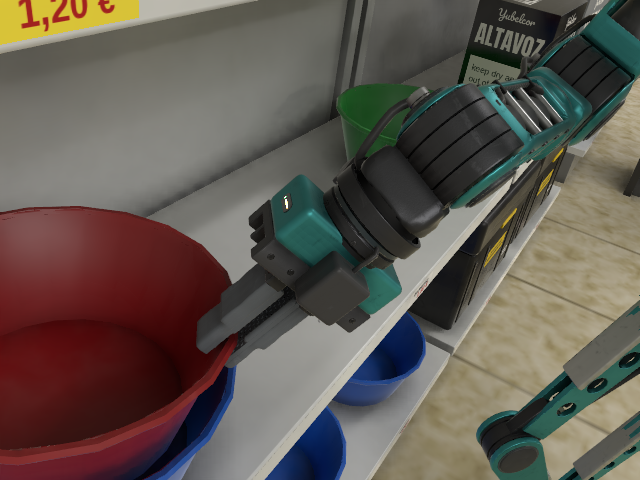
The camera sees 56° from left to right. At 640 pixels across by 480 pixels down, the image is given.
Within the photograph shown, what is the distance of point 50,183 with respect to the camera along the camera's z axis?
67.2cm

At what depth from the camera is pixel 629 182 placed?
2.425 metres

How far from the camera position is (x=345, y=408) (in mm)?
1150

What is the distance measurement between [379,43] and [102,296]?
896 mm

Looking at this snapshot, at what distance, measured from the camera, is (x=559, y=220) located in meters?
2.209

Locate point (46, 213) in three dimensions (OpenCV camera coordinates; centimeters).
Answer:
(-23.2, -2.2, 51.5)

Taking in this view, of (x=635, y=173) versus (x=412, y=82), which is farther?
(x=635, y=173)

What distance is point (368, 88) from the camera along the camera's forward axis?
1054 mm

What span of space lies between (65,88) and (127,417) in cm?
36.1

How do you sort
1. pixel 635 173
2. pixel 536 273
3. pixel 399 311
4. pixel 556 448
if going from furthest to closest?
pixel 635 173 → pixel 536 273 → pixel 556 448 → pixel 399 311

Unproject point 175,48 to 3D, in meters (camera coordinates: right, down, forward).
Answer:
(-0.179, -0.238, 0.754)

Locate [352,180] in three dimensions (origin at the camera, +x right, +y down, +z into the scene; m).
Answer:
(0.020, -0.036, 0.370)

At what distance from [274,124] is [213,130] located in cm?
16.3

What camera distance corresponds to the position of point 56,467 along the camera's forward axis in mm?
351

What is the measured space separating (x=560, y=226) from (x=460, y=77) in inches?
49.25

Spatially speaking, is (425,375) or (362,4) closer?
(362,4)

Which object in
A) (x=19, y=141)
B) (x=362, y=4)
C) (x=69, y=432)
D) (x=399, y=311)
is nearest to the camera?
(x=69, y=432)

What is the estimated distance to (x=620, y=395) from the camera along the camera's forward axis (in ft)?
4.942

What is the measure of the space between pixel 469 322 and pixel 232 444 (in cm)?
97.2

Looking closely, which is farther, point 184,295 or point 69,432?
point 184,295

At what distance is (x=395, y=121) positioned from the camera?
109.3 cm

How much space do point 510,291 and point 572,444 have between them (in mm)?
542

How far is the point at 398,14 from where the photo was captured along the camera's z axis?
1272 millimetres
